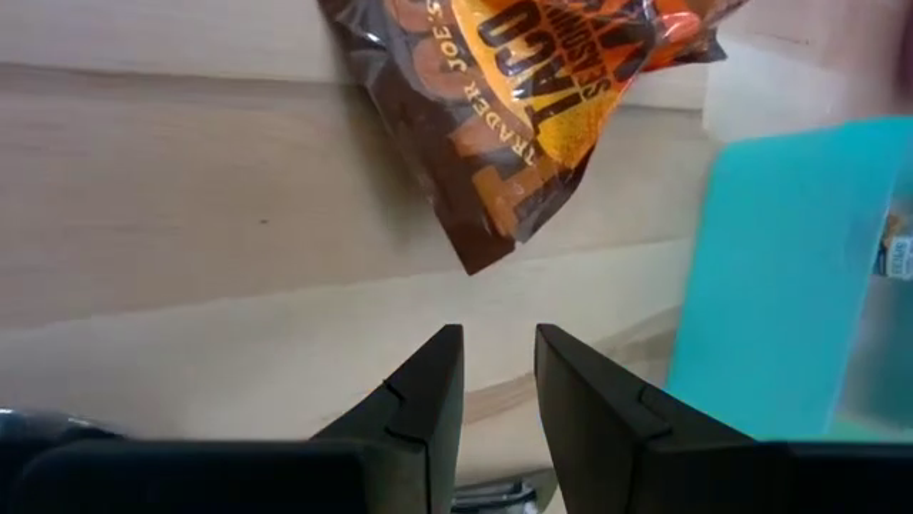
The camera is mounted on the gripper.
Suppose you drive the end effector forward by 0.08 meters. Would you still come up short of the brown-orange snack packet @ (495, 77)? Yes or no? no
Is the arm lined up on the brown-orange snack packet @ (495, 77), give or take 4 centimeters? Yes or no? no
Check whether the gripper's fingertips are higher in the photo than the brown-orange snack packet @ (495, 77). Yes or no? no
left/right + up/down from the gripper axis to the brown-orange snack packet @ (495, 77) left by 0.001 meters / up by 0.059 meters
